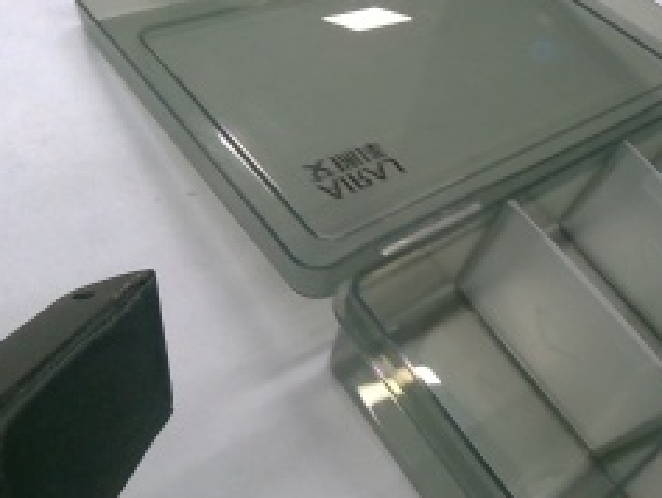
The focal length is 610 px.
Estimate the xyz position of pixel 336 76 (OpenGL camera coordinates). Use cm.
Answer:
(0.3, 6.1, -21.9)

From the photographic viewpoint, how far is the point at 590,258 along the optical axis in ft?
0.626

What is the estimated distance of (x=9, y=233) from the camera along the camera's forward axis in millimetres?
166

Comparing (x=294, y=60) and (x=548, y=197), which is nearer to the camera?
(x=548, y=197)

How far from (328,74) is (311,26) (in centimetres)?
2.5

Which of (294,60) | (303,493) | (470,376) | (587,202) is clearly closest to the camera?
(303,493)

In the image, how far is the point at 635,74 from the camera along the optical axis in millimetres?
252

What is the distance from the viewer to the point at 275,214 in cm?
16.5

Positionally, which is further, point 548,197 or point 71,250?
point 548,197

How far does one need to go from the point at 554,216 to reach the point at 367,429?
9.6 cm

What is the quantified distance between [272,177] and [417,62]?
87 mm

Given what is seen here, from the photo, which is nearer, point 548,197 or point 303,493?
point 303,493

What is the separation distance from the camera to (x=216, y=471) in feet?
0.461

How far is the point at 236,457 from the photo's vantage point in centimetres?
14.3

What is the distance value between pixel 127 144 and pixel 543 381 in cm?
13.8

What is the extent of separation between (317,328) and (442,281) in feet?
0.130

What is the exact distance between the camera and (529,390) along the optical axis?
162mm

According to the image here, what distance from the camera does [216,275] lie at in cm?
16.9

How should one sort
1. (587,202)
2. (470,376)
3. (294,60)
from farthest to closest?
(294,60), (587,202), (470,376)

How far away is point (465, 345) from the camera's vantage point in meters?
0.167

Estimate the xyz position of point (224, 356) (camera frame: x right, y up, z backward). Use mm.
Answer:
(-26, -27, -156)

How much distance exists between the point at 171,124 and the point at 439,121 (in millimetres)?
90

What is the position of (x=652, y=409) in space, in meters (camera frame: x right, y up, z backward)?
(0.074, -0.037, -0.130)
